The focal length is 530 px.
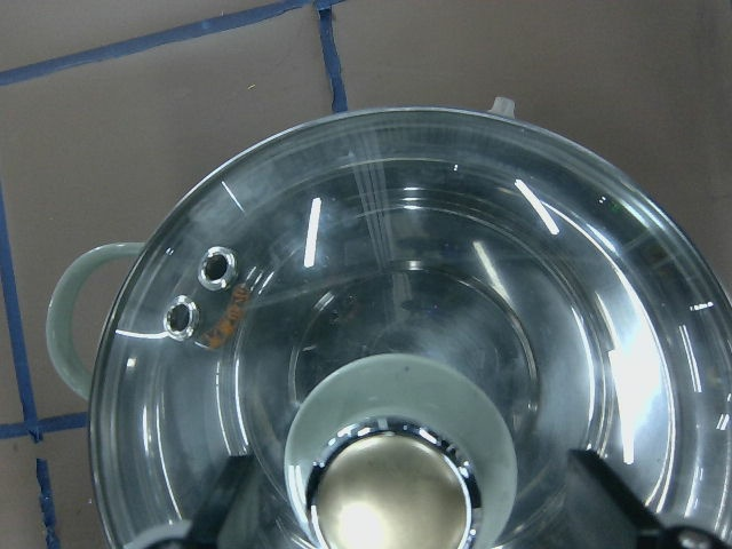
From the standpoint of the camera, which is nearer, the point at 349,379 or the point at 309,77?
the point at 349,379

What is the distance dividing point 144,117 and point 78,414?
0.201 metres

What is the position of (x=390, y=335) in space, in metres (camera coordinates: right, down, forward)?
(0.010, 0.035, 0.288)

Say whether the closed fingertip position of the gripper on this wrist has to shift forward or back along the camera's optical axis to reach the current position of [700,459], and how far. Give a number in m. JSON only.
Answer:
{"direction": "forward", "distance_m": 0.028}

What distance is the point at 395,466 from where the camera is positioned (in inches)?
5.54

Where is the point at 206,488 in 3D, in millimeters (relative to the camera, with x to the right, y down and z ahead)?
(-73, 96, 232)

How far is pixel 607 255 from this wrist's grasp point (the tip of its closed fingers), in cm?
11.0

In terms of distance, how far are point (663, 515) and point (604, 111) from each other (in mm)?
221

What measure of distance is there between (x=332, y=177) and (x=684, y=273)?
0.133 metres

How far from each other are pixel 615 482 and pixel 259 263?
16.8 centimetres

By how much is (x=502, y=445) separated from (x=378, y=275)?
132mm

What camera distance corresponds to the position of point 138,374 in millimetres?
211

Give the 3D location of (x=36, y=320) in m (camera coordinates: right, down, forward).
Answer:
(-0.226, 0.033, 0.353)

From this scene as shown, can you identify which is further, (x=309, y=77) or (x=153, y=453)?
(x=309, y=77)

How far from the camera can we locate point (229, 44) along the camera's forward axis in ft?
1.116

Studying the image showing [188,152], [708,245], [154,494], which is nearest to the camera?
[154,494]

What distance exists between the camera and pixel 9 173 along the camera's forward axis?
35.7 centimetres

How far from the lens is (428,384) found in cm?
15.9

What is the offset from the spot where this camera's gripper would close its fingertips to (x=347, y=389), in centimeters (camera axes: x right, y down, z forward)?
(-1.9, -2.4, 0.2)

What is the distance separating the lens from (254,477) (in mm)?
131

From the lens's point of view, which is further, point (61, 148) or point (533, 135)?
point (61, 148)

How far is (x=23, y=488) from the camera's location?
35.3 centimetres

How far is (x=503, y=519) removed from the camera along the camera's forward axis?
6.04 inches

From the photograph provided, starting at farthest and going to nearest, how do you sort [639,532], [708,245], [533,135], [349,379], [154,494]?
[708,245] > [154,494] > [533,135] > [349,379] > [639,532]

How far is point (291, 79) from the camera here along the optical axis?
1.099ft

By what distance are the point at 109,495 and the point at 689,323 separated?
0.223m

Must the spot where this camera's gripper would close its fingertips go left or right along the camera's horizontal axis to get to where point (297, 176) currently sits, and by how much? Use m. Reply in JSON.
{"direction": "left", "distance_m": 0.040}
